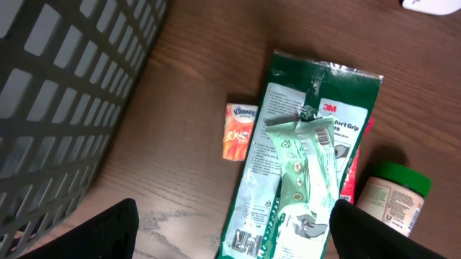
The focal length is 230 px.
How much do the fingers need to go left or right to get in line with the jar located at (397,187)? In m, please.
My estimate is 0.207 m right.
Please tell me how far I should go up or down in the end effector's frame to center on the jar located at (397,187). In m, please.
You'd move 0.120 m down.
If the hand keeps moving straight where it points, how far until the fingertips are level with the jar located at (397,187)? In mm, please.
The jar located at (397,187): 158 mm.
